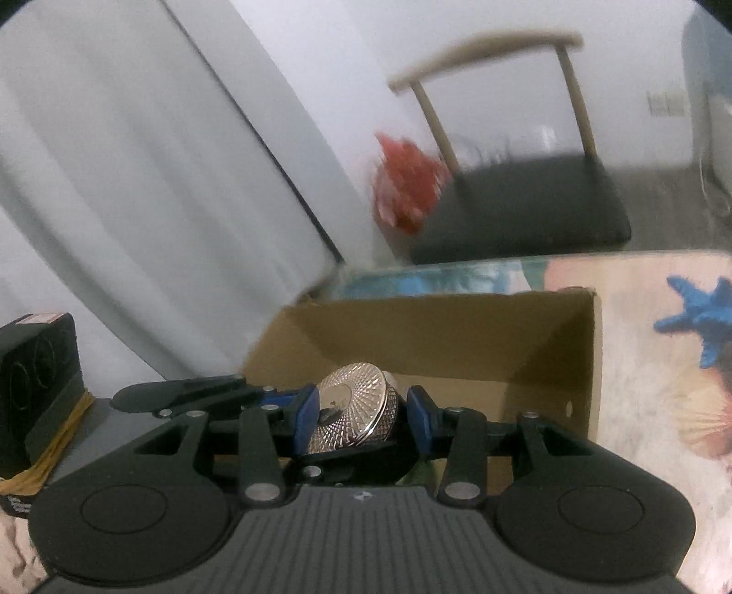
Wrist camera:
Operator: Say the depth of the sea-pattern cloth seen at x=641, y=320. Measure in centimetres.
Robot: Roughly 24.0 centimetres
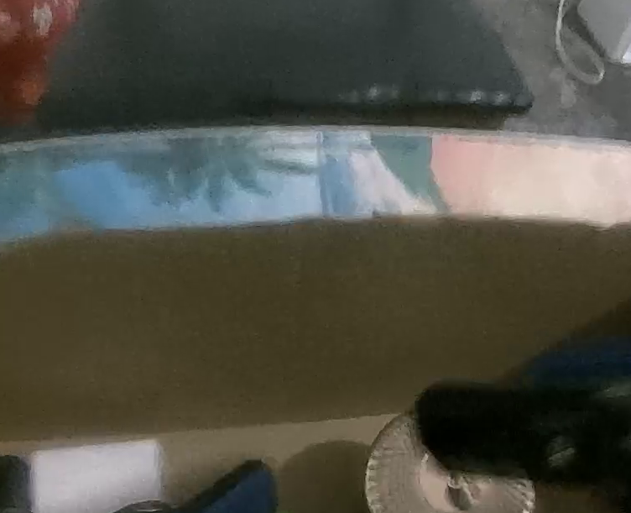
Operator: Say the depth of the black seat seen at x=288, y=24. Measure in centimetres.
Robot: Roughly 50.5 centimetres
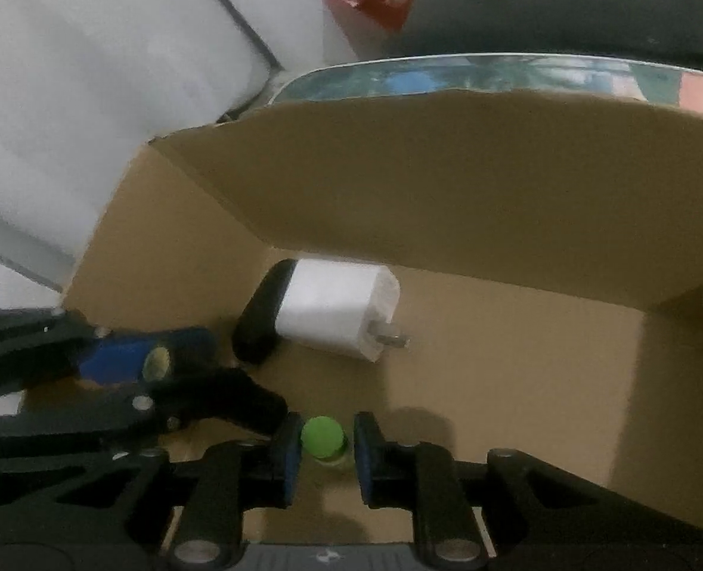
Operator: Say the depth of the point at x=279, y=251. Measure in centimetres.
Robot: Roughly 26.3 centimetres
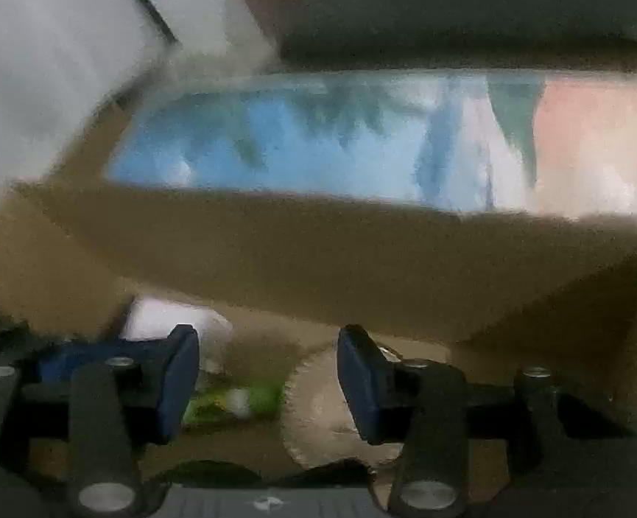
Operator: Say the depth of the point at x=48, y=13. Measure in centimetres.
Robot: Roughly 100.4 centimetres
